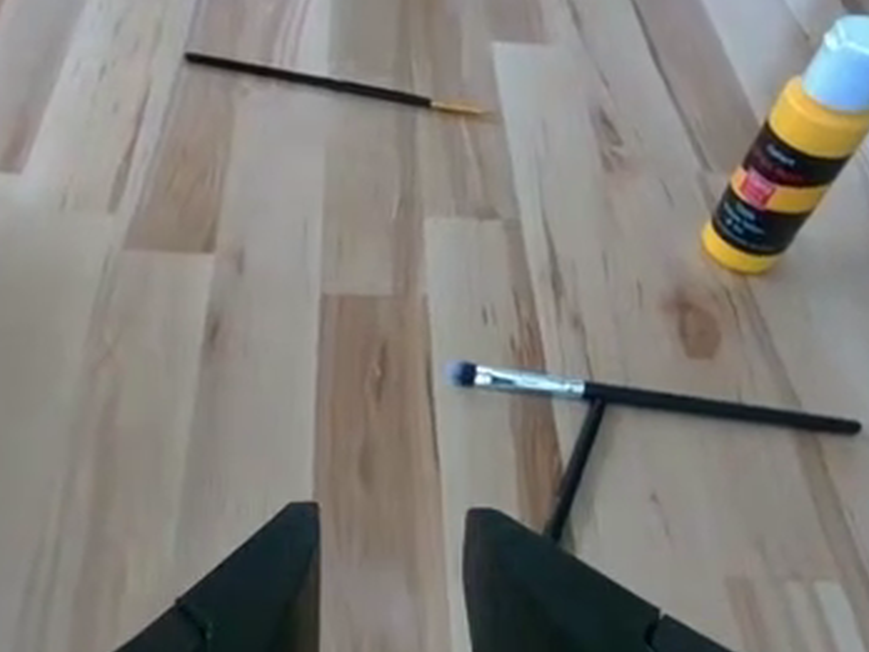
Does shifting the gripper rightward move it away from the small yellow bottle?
no
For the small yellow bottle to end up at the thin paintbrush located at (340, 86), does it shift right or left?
left
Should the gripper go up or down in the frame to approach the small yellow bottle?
up
